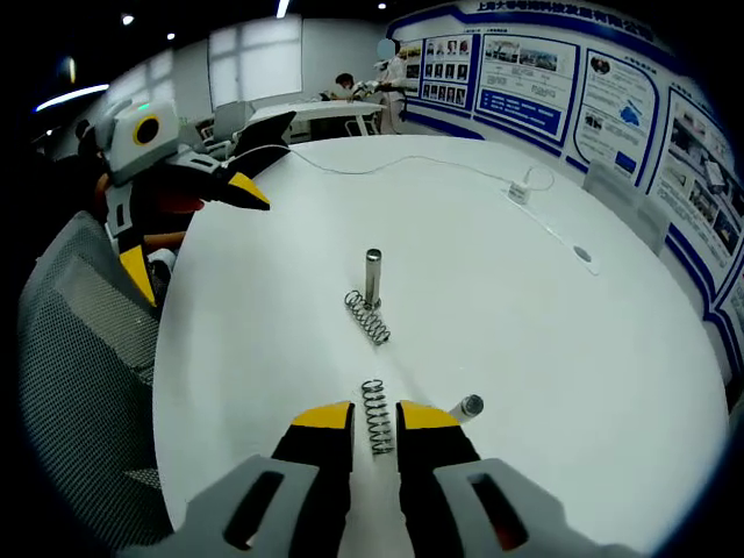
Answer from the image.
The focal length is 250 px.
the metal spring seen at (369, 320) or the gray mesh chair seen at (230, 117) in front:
metal spring
